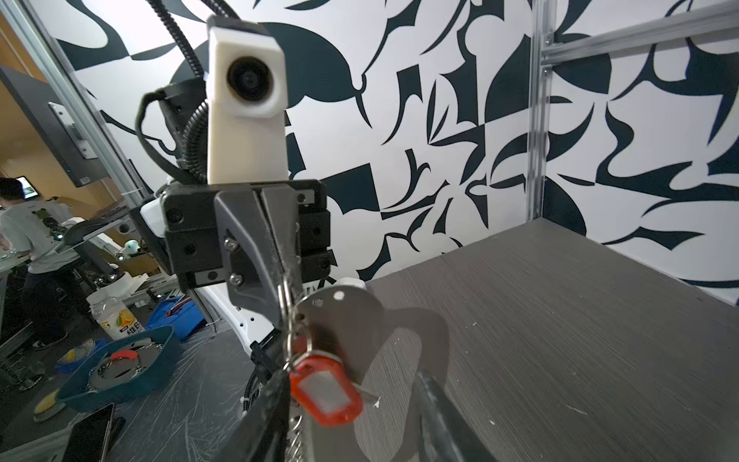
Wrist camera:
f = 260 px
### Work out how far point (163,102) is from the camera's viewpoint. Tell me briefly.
Maybe 0.191m.

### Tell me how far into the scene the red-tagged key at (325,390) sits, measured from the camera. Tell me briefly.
About 0.107m from the camera.

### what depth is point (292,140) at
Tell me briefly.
Maybe 0.629m.

